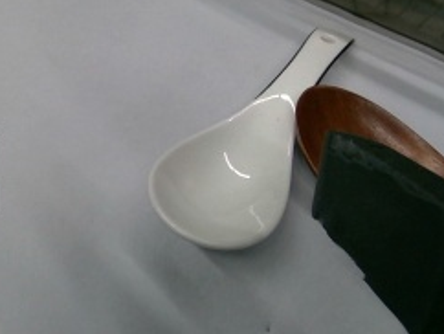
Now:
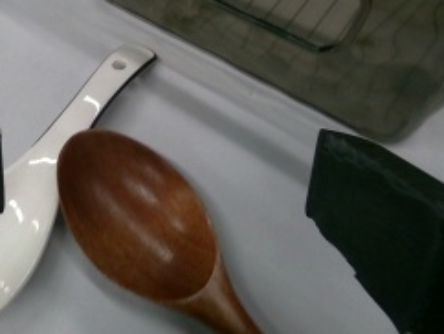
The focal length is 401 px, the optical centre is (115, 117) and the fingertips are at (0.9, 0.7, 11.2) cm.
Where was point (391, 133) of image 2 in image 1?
out of view
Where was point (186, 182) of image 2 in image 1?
[429, 145]
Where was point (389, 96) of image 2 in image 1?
out of view
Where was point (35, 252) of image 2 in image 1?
[284, 191]
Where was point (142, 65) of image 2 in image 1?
[347, 43]
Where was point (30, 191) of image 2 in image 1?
[263, 137]
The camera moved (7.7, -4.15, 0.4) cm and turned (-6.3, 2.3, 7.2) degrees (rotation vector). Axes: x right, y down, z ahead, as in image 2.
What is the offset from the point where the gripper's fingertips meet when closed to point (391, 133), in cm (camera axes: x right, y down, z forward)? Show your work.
In image 1: out of view, so can't triangulate
Depth ≈ 13.9 cm
Right of the camera = (x − centre x) × depth / focal length = (391 − 115) × 13.9 / 401 = 9.6 cm
Down from the camera = (y − centre y) × depth / focal length = (133 − 117) × 13.9 / 401 = 0.6 cm
Offset = (right, down, depth) − fingertips = (9.6, 0.6, 13.9) − (0.9, 0.7, 11.2) = (8.7, -0.1, 2.7) cm
Between the fingers? no
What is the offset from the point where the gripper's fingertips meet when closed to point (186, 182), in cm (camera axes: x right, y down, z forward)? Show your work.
In image 1: (429, 145)
Lens distortion: small
With the camera's turn undone = (429, 145) rotated by (6.3, -2.3, -7.2) degrees = (403, 63)
Shift in x = 403 − 186 = 217 px
Pixels from centre = 403 − 115 = 288 px
Depth = (focal length × move right − pixels from centre × move ahead) / shift = (401 × 7.7 − 288 × 0.4) / 217 = (3087.7 − 115.2) / 217 = 2972.5 / 217 = 13.7 cm
Right of the camera = (x − centre x) × depth / focal length = (186 − 115) × 13.7 / 401 = 2.4 cm
Down from the camera = (y − centre y) × depth / focal length = (182 − 117) × 13.7 / 401 = 2.2 cm
Offset = (right, down, depth) − fingertips = (2.4, 2.2, 13.7) − (0.9, 0.7, 11.2) = (1.5, 1.5, 2.5) cm
Between the fingers? no
